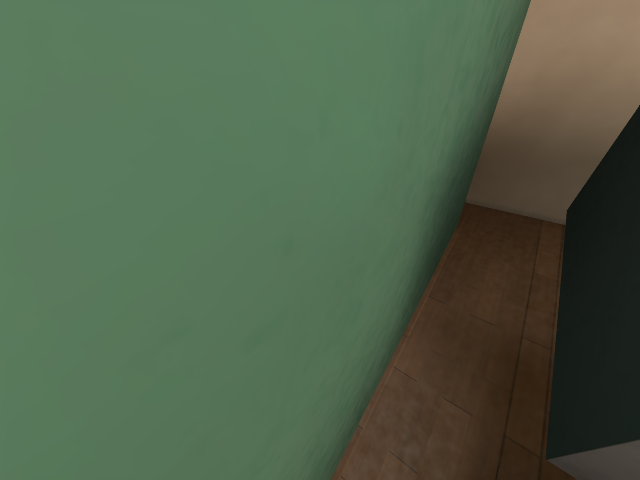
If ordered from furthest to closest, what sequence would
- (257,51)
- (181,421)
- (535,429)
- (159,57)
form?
1. (535,429)
2. (181,421)
3. (257,51)
4. (159,57)

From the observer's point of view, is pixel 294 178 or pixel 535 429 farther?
pixel 535 429

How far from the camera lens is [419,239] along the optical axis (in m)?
0.588

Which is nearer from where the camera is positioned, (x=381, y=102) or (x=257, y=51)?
(x=257, y=51)

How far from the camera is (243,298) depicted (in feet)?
0.512

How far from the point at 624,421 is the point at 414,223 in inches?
14.59

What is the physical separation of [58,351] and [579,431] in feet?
2.029

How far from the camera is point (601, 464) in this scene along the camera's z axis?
340 millimetres

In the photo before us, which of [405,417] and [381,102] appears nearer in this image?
[381,102]

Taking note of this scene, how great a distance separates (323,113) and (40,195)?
14.1 centimetres

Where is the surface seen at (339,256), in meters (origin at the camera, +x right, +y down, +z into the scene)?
(0.020, 0.017, 0.252)

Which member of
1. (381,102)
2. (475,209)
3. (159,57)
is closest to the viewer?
(159,57)

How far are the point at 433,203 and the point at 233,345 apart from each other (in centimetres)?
55.4

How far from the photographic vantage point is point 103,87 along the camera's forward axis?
2.93 inches

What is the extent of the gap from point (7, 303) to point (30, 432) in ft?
0.180

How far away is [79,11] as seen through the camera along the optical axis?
0.216 feet

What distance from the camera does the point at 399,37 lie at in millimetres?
204

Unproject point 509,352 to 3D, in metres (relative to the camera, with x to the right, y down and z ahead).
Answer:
(0.956, 0.567, 1.218)

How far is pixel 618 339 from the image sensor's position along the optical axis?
366 mm

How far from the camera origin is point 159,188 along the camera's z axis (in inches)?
3.78

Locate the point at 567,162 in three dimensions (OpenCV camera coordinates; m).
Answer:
(1.595, -0.500, 1.557)

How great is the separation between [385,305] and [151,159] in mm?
508

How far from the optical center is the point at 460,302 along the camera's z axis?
1447mm
